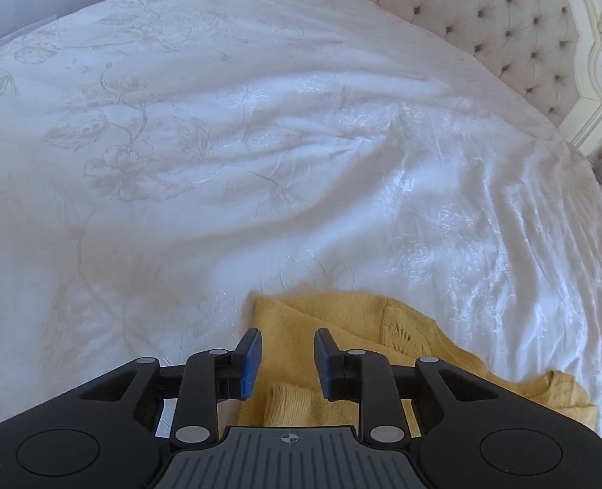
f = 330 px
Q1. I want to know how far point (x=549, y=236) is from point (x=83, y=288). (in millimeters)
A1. around 684mm

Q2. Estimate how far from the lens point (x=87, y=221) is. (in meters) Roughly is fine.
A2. around 0.19m

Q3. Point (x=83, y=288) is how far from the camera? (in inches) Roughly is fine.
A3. around 7in

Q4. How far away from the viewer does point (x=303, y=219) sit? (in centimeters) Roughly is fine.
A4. around 26cm

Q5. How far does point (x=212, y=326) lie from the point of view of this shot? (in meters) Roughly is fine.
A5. around 0.19m

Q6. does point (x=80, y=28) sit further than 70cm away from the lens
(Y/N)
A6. N

